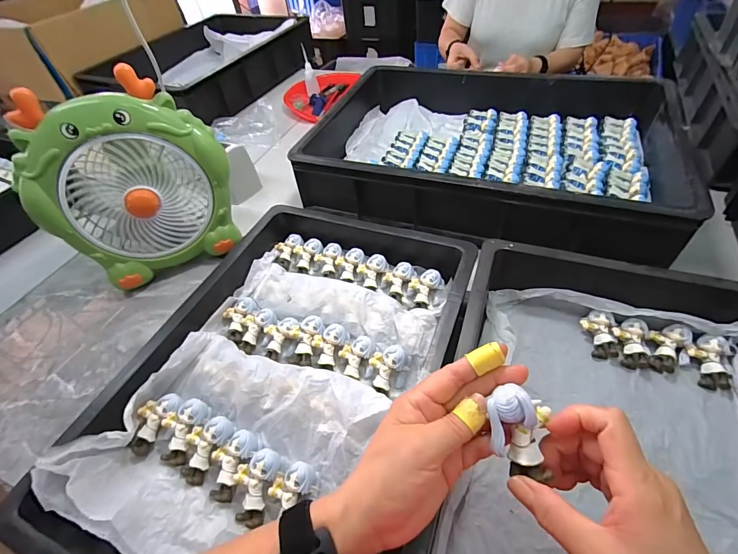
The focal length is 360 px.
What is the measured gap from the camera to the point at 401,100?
831 millimetres

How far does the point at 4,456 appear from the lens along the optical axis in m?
0.457

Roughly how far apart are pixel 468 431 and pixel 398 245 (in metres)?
0.340

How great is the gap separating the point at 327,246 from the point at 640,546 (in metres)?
0.438

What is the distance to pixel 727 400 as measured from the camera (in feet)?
1.269

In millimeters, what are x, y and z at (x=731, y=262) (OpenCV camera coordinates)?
(513, -21, 514)

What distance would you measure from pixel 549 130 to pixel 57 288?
0.956 metres

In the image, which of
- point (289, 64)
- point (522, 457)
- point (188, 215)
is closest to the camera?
point (522, 457)

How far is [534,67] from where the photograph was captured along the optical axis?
0.939m

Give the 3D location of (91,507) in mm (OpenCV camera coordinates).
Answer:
(-245, 203, 321)

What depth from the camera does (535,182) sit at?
2.001ft

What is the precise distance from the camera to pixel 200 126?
0.509 meters

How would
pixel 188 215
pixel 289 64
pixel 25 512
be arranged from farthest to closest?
pixel 289 64 > pixel 188 215 > pixel 25 512

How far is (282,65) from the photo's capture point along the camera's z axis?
3.749ft

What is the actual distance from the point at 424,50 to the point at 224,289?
2.208 m

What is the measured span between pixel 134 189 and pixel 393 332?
40.3cm

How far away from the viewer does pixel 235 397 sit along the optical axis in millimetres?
398

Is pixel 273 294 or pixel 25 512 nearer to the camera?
pixel 25 512

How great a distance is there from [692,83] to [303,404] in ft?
3.382

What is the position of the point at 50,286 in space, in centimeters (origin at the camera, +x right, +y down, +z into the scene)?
(-57.8, 1.8, 65.9)

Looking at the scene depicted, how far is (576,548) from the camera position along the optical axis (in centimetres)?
20.4

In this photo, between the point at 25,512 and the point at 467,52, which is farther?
the point at 467,52

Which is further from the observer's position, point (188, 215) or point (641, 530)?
point (188, 215)
